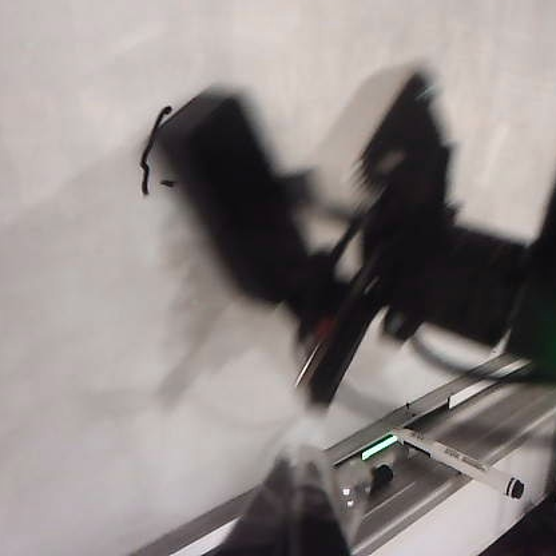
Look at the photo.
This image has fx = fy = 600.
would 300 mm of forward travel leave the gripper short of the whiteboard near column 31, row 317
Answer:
no
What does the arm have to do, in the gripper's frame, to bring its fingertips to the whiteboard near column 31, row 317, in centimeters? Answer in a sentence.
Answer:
In gripper coordinates, the offset from the fingertips to the whiteboard near column 31, row 317 is 15.5 cm left, 10.7 cm down and 18.6 cm forward.
